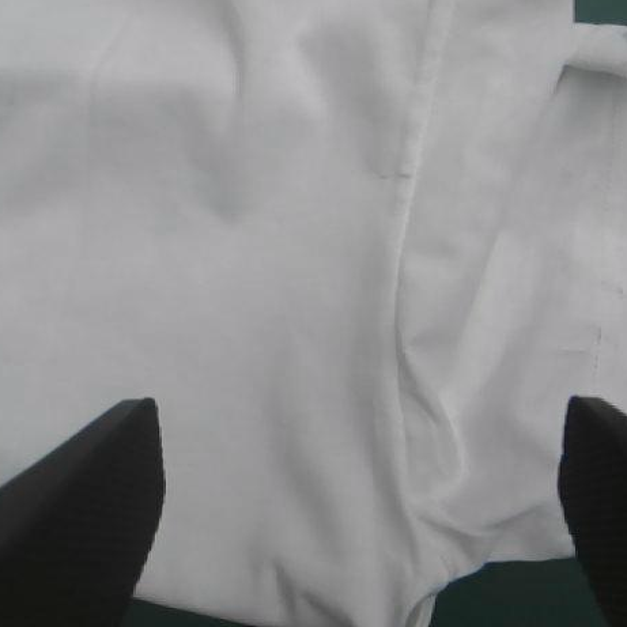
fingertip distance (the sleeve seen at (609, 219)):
13.7 centimeters
